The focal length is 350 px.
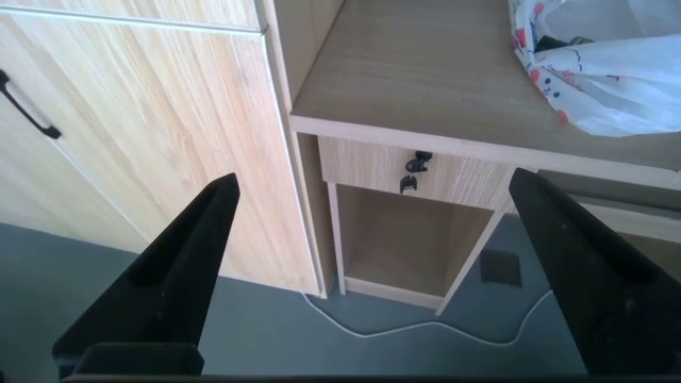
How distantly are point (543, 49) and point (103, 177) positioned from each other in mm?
749

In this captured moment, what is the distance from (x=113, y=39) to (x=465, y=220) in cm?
69.1

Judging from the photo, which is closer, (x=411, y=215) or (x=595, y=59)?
(x=595, y=59)

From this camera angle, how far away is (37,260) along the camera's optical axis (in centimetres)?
106.7

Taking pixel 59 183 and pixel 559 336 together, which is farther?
pixel 559 336

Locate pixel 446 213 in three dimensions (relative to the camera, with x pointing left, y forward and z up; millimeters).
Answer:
(-297, 1017, -46)

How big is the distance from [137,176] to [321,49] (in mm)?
393

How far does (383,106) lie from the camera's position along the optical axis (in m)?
0.452

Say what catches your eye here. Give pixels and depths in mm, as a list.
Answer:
- shopping bag (607, 75): 388 mm
- worktop (426, 64): 505 mm
- key (413, 168): 461 mm

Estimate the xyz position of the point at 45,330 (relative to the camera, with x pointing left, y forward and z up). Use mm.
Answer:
(790, 951, -353)

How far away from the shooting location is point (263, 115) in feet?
1.474

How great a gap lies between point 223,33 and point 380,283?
695mm

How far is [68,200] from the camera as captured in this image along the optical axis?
785mm

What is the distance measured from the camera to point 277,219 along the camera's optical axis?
0.648 meters

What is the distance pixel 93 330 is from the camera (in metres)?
0.072

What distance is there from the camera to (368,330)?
3.155 feet

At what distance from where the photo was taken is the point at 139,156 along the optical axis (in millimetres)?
579

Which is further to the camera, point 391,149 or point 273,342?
point 273,342
